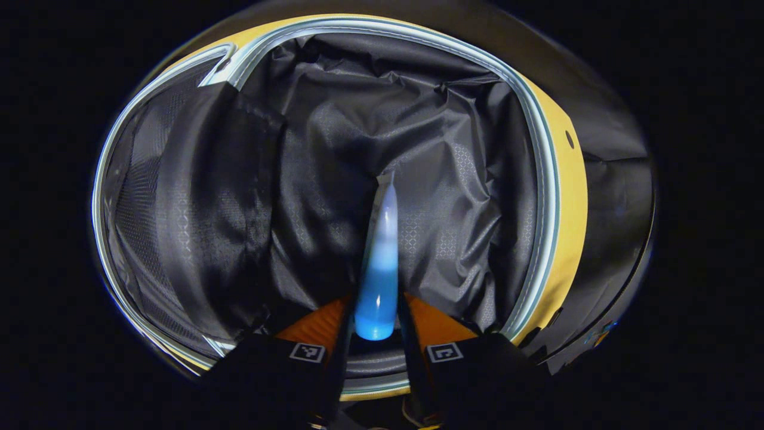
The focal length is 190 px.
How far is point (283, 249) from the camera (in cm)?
11.0
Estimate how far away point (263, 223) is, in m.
0.098
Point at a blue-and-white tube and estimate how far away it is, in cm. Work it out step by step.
Pixel: (382, 263)
Endpoints: (364, 255), (398, 260)
Size in the image = sqrt((398 - 364)^2 + (260 - 255)^2) = 34 px
True size ≈ 2.0 cm
Depth = focal length * true size / size in the image = 190 * 2.0 / 34 = 11.2 cm
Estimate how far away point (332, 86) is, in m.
0.110
